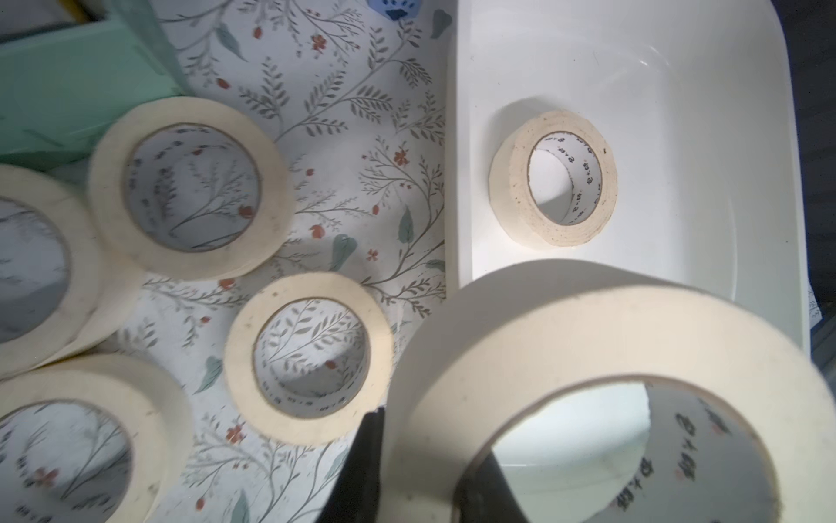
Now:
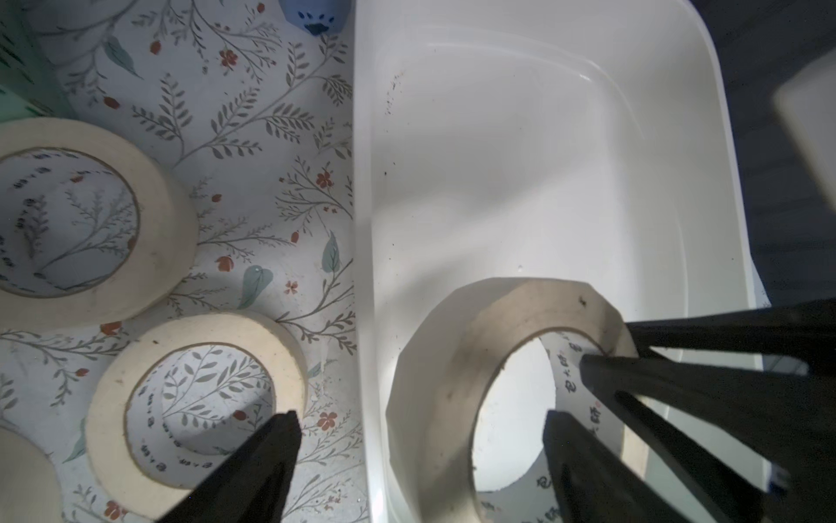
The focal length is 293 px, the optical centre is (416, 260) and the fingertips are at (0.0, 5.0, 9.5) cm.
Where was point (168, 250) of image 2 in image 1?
[282, 216]
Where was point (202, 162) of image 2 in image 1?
[298, 139]
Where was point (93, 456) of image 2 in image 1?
[231, 385]
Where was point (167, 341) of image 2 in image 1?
[284, 293]
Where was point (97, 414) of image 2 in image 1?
[232, 351]
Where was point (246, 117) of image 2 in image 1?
[334, 98]
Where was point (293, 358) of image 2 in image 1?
[383, 314]
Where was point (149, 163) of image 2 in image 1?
[265, 138]
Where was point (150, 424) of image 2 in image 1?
[264, 365]
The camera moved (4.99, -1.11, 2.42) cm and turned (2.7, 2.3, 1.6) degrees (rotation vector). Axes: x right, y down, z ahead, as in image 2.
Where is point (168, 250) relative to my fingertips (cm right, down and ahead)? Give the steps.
Same point in image 1: (282, 216)
Lens distortion: small
With the camera's turn undone = (282, 216) rotated by (-2.7, -2.3, -1.6) degrees = (267, 233)
Parallax in x = 267 - 168 = 99 px
Pixels from centre = 267 - 416 = -149 px
Depth = (focal length · move right - pixels from centre · move ahead) / parallax = (293 · 4.99 - (-149) · 2.42) / 99 = (1462.07 - (-360.58)) / 99 = 1822.65 / 99 = 18.4 cm
Right of the camera = (x - centre x) · depth / focal length = (168 - 416) · 18.4 / 293 = -15.6 cm
Down from the camera = (y - centre y) · depth / focal length = (250 - 260) · 18.4 / 293 = -0.6 cm
Offset = (right, down, depth) - fingertips = (-15.6, -0.6, 18.4) - (0.0, 5.0, 9.5) = (-15.6, -5.6, 8.9) cm
Between the fingers? no
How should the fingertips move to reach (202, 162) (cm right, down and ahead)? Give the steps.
Same point in image 1: (298, 139)
Lens distortion: small
With the camera's turn undone = (298, 139) rotated by (-2.7, -2.3, -1.6) degrees = (283, 156)
Parallax in x = 283 - 202 = 81 px
Pixels from centre = 283 - 416 = -133 px
Depth = (focal length · move right - pixels from centre · move ahead) / parallax = (293 · 4.99 - (-133) · 2.42) / 81 = (1462.07 - (-321.86)) / 81 = 1783.93 / 81 = 22.0 cm
Right of the camera ≈ -16.1 cm
Down from the camera ≈ -6.9 cm
Offset = (right, down, depth) - fingertips = (-16.1, -6.9, 22.0) - (0.0, 5.0, 9.5) = (-16.1, -11.9, 12.5) cm
Between the fingers? no
